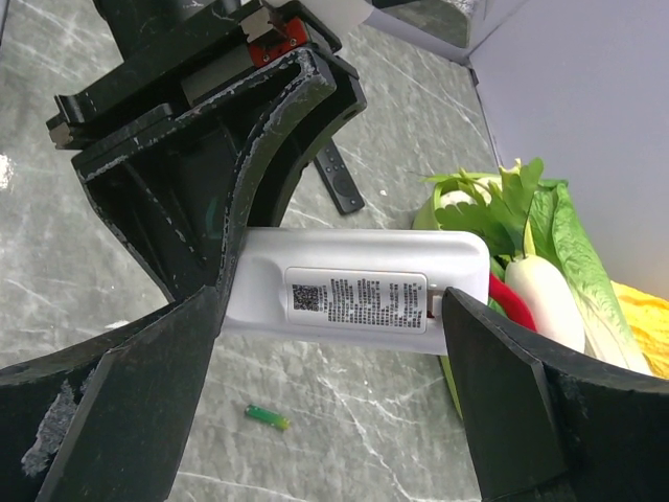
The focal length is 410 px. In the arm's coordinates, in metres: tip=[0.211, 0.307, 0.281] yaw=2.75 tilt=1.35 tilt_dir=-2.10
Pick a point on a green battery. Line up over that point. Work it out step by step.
Green battery: pixel (254, 412)
Where the gripper would land: (309, 310)
Error right in the image ≈ 0.067 m (as if seen from straight overhead; perspective puts the point's pixel left of the landing spot)
Error up in the image ≈ -0.023 m
Image right, in the arm's axes = (cos(yaw), sin(yaw)) = (cos(2.75), sin(2.75)) = (-0.924, 0.382)
Image up, in the arm's axes = (-sin(yaw), cos(yaw)) = (-0.382, -0.924)
Move = error right * image right + error up * image up = 0.067 * (-0.924, 0.382) + (-0.023) * (-0.382, -0.924) = (-0.053, 0.047) m
Target = tip + move = (0.211, 0.307) + (-0.053, 0.047) = (0.158, 0.354) m
Length of the move = sqrt((-0.053)^2 + 0.047^2) = 0.071 m
Lined up before moving (within 0.02 m)? 0.071 >= 0.02, so no
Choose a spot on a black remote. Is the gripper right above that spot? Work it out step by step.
Black remote: pixel (328, 162)
Where the gripper would land: (309, 310)
Error right in the image ≈ 0.133 m
Error up in the image ≈ 0.277 m
Image right, in the arm's axes = (cos(yaw), sin(yaw)) = (cos(2.75), sin(2.75)) = (-0.924, 0.382)
Image up, in the arm's axes = (-sin(yaw), cos(yaw)) = (-0.382, -0.924)
Move = error right * image right + error up * image up = 0.133 * (-0.924, 0.382) + 0.277 * (-0.382, -0.924) = (-0.229, -0.205) m
Target = tip + move = (0.211, 0.307) + (-0.229, -0.205) = (-0.018, 0.102) m
Length of the move = sqrt((-0.229)^2 + (-0.205)^2) = 0.307 m
Lined up (within 0.02 m)? 0.307 >= 0.02, so no
